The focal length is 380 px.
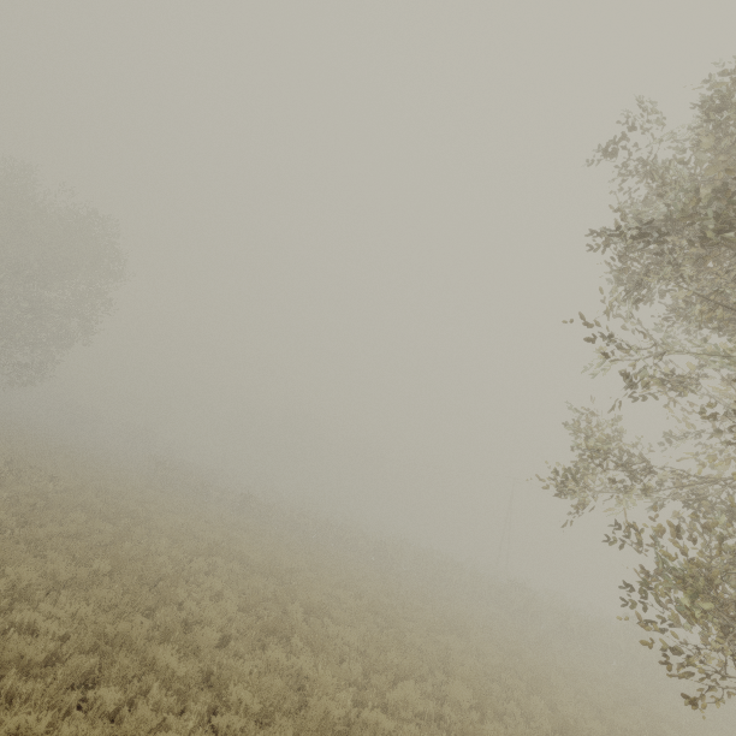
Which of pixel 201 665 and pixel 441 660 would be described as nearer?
pixel 201 665

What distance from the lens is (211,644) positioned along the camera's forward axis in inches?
289

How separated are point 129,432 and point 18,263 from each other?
34.5m

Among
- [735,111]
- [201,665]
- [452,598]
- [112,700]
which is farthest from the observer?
[452,598]

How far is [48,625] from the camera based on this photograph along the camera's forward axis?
6326mm

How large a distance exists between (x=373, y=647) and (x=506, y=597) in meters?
18.2

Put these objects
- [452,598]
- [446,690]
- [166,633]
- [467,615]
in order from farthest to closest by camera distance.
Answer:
[452,598] → [467,615] → [446,690] → [166,633]

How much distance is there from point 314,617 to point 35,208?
3092 cm

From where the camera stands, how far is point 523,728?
28.7 ft

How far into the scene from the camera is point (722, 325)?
6.11 metres

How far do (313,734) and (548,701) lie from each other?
8.78 meters

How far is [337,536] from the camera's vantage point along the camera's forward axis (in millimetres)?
27782

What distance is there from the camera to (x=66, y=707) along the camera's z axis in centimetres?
507

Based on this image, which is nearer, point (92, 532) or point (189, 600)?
point (189, 600)

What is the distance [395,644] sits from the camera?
10.4 m

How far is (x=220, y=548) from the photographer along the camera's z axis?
14.5 meters

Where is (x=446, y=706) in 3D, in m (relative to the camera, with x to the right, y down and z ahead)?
(1.70, 7.32, 8.22)

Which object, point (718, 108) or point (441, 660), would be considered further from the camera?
point (441, 660)

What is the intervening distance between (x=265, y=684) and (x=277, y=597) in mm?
4995

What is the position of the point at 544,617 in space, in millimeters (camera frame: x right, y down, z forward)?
(11036, 15661, 23841)
